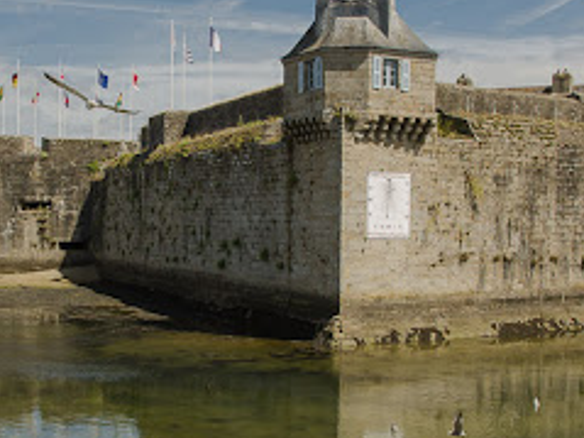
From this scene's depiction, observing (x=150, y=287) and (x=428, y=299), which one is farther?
(x=150, y=287)

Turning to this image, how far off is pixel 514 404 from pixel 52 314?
17.7 meters

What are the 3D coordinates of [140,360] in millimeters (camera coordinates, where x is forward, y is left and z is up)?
(22728, 3397, -3173)

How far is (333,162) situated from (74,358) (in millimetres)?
7593

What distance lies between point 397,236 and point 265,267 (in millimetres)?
4356

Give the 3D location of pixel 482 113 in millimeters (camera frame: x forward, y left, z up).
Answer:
(27707, -5055, 2795)

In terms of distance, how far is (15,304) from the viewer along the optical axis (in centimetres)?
3420

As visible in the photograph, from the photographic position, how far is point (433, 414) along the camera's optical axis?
17.5 metres

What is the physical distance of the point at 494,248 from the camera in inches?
1062

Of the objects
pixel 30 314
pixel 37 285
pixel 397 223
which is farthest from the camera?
pixel 37 285

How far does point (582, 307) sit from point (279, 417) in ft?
46.0

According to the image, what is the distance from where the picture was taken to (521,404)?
18693mm

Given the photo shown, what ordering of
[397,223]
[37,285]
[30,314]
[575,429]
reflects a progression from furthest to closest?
[37,285]
[30,314]
[397,223]
[575,429]

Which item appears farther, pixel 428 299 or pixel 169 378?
pixel 428 299

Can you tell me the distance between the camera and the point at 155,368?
21.7m

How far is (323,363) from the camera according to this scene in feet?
72.6

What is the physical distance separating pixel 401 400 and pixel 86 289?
72.2 ft

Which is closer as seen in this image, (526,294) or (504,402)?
(504,402)

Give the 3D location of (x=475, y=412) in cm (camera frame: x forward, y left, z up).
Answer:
(1790, -315, -334)

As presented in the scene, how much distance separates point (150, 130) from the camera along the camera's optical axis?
39.7 metres

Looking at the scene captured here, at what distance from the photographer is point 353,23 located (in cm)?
2482

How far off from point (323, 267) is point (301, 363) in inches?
129

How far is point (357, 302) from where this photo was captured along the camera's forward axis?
2422cm
